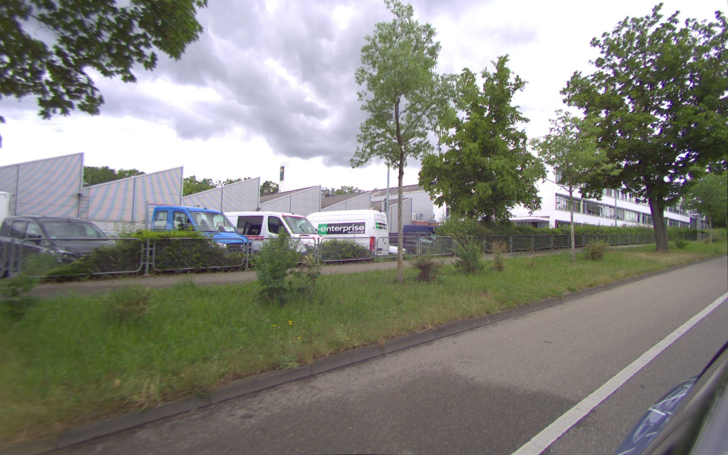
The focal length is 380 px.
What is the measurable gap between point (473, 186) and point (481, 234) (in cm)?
250

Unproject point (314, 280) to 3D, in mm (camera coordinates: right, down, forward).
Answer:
(-856, 1067, 7272)

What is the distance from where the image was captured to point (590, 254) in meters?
14.1

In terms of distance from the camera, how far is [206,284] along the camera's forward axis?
7.96 metres

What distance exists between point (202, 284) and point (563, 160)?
13159 millimetres

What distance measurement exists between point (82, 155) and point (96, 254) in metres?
35.8

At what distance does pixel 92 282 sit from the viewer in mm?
8219

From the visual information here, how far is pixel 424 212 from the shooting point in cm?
7330

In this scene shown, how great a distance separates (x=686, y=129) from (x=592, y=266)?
12723mm

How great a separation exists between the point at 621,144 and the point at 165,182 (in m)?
40.8

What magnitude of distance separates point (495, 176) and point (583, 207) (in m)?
47.0

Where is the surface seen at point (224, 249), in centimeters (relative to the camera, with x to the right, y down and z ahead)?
(-372, 71, 1041)

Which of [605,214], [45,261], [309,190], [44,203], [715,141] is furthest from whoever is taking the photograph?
[605,214]

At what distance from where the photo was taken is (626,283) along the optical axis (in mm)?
10158

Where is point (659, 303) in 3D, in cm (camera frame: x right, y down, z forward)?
(597, 153, 748)

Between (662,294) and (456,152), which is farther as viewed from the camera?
(456,152)

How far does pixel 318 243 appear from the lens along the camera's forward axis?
1243cm

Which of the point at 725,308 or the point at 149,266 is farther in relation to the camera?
the point at 149,266

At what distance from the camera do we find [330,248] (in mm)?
13069

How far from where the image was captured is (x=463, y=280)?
323 inches

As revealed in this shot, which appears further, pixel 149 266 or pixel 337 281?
pixel 149 266

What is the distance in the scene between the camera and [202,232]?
12128 millimetres

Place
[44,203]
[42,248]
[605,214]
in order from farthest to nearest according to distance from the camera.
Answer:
1. [605,214]
2. [44,203]
3. [42,248]
